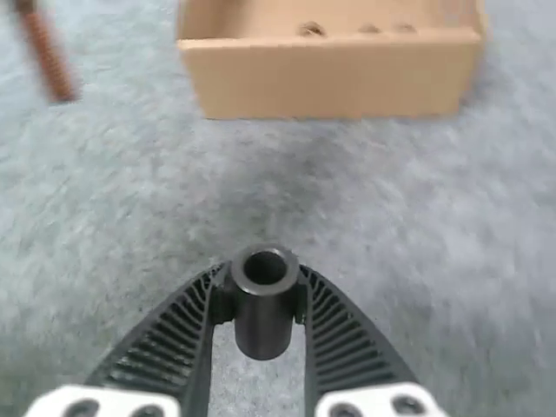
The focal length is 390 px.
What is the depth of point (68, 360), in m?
0.22
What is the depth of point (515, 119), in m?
0.28
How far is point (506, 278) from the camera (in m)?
0.23
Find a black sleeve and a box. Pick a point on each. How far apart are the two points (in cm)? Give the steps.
Black sleeve: pixel (263, 300), depth ≈ 11.1 cm
Box: pixel (330, 75), depth ≈ 26.0 cm
Gap across the image ≈ 12.0 cm
Depth gap = 26.0 − 11.1 = 14.9 cm
Distance = √(gap across the image² + depth gap²) = √(12.0² + 14.9²) = 19.1 cm
